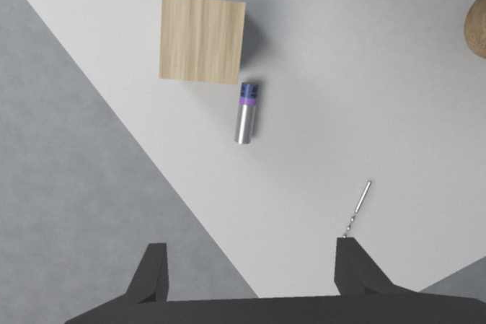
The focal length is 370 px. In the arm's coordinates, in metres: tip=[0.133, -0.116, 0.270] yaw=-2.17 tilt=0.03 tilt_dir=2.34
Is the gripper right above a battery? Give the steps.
Battery: at (246, 112)
Where the gripper would land: (228, 107)
Offset right in the picture: about 0.014 m
Offset up in the picture: about -0.001 m
Picture right, in the arm's axes = (cos(yaw), sin(yaw)) = (cos(-2.17), sin(-2.17)) = (-0.564, -0.826)
Picture up, in the arm's axes = (-sin(yaw), cos(yaw)) = (0.826, -0.564)
Move = offset right * picture right + offset up * picture up = 0.014 * (-0.564, -0.826) + (-0.001) * (0.826, -0.564) = (-0.009, -0.011) m
Goal = tip + move = (0.133, -0.116) + (-0.009, -0.011) = (0.124, -0.127) m
Length of the move = sqrt((-0.009)^2 + (-0.011)^2) = 0.014 m
Lined up (within 0.02 m)? 0.014 < 0.02, so yes
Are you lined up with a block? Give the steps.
Block: at (200, 39)
Where the gripper would land: (228, 107)
Offset right in the picture: about -0.019 m
Offset up in the picture: about 0.058 m
Picture right, in the arm's axes = (cos(yaw), sin(yaw)) = (cos(-2.17), sin(-2.17)) = (-0.564, -0.826)
Picture up, in the arm's axes = (-sin(yaw), cos(yaw)) = (0.826, -0.564)
Move = offset right * picture right + offset up * picture up = -0.019 * (-0.564, -0.826) + 0.058 * (0.826, -0.564) = (0.059, -0.017) m
Goal = tip + move = (0.133, -0.116) + (0.059, -0.017) = (0.192, -0.133) m
Length of the move = sqrt(0.059^2 + (-0.017)^2) = 0.061 m
Lined up (within 0.02 m)? 0.061 >= 0.02, so no
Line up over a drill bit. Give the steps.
Drill bit: at (358, 206)
Where the gripper would land: (228, 107)
Offset right in the picture: about 0.118 m
Offset up in the picture: about -0.094 m
Picture right, in the arm's axes = (cos(yaw), sin(yaw)) = (cos(-2.17), sin(-2.17)) = (-0.564, -0.826)
Picture up, in the arm's axes = (-sin(yaw), cos(yaw)) = (0.826, -0.564)
Move = offset right * picture right + offset up * picture up = 0.118 * (-0.564, -0.826) + (-0.094) * (0.826, -0.564) = (-0.144, -0.044) m
Goal = tip + move = (0.133, -0.116) + (-0.144, -0.044) = (-0.011, -0.160) m
Length of the move = sqrt((-0.144)^2 + (-0.044)^2) = 0.151 m
Already lined up (within 0.02 m)? 0.151 >= 0.02, so no
